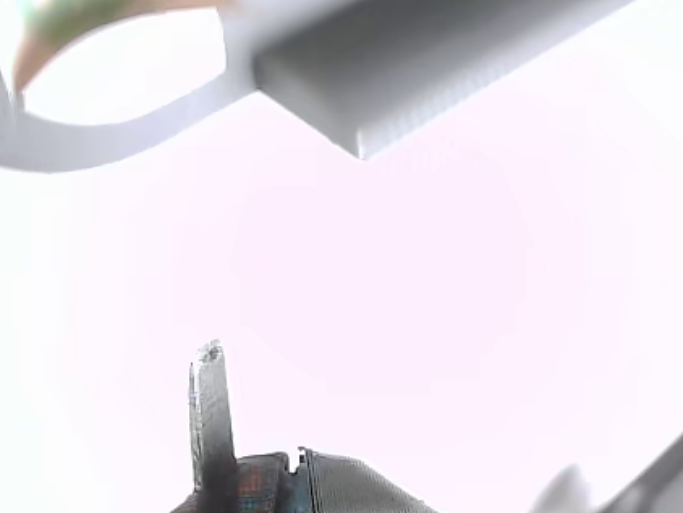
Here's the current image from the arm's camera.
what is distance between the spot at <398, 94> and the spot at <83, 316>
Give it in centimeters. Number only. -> 6.5
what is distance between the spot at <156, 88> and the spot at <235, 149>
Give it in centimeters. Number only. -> 3.9
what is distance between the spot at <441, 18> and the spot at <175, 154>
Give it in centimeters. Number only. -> 4.5
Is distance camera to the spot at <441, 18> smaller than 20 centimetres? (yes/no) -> yes
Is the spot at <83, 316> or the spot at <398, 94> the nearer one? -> spot at <398, 94>
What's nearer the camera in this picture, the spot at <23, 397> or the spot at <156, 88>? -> spot at <156, 88>
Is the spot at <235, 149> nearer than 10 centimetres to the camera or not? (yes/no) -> no
